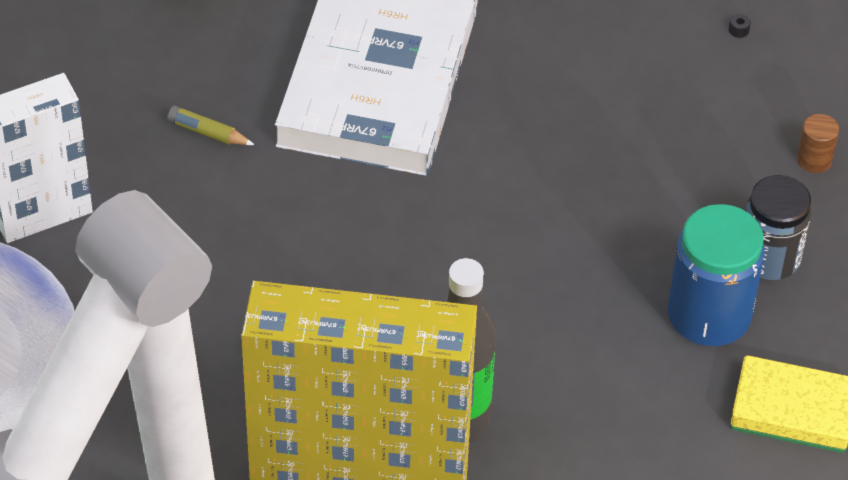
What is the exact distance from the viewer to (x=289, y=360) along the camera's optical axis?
7.551 ft

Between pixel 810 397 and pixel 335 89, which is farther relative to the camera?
pixel 335 89

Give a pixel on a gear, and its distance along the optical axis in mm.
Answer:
[739,25], 2873 mm

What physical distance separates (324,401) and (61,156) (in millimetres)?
451

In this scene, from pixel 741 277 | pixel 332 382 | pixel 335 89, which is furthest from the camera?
pixel 335 89

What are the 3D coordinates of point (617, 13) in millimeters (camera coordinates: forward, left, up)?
(2901, -207, 242)

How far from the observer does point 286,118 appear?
2756 mm

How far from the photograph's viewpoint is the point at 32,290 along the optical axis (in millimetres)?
2644

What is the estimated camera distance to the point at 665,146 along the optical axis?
278.9 centimetres

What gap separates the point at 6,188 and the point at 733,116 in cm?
75.3

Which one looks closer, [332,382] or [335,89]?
[332,382]

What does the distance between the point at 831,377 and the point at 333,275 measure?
496 mm

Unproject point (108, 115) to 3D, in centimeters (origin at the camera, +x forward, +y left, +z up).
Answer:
(280.0, 32.5, 12.8)

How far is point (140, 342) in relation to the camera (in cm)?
203.8

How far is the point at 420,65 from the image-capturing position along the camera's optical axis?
9.198ft

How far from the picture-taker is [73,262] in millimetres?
2683

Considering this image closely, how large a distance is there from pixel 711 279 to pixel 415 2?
0.505m

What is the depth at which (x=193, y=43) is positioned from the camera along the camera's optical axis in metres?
2.863
